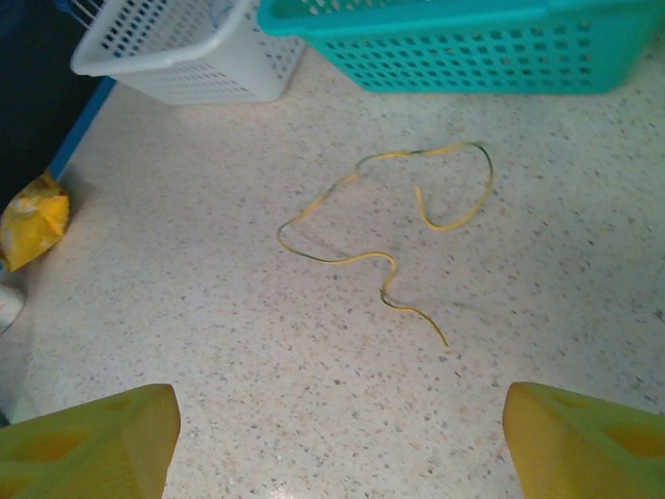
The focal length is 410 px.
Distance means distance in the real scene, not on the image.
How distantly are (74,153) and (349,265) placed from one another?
0.53 meters

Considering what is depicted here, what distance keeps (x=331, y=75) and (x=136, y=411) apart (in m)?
0.37

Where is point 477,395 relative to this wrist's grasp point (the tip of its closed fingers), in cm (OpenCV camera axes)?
(7.8, 4.4, 13.2)

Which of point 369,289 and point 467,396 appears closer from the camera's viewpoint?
point 467,396

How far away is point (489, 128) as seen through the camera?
0.29 meters

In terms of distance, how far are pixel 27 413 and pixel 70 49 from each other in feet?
1.80

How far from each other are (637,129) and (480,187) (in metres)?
0.09

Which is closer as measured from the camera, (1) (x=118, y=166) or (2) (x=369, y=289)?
(2) (x=369, y=289)

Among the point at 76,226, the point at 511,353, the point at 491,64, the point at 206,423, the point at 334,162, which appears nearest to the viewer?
the point at 511,353

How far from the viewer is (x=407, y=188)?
0.981 feet

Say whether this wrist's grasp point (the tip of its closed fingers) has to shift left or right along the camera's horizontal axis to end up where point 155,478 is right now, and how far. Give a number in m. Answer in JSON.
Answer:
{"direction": "left", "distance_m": 0.039}

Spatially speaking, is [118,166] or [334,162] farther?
[118,166]

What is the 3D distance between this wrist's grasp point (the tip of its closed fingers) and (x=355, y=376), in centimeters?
17.5

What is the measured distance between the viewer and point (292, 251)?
1.064 feet

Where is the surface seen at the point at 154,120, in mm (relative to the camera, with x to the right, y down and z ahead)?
(-232, -173, 523)

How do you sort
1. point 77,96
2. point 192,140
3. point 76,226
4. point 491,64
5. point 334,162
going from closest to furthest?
1. point 491,64
2. point 334,162
3. point 192,140
4. point 76,226
5. point 77,96

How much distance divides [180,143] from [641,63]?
43.1cm

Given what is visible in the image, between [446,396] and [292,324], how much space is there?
121 mm

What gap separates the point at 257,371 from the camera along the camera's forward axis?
29.9 centimetres

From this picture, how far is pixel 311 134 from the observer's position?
14.59 inches

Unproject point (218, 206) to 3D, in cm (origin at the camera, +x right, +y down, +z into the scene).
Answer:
(-11.2, -4.6, 39.4)

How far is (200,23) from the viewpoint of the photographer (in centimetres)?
52.6

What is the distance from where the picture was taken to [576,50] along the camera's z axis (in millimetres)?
215

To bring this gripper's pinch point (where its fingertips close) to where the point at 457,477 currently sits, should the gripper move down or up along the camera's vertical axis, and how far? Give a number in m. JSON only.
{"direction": "down", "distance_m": 0.084}

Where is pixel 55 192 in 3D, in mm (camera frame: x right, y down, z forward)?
(-340, -74, 491)

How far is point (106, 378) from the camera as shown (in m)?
0.37

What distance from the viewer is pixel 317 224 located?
12.86 inches
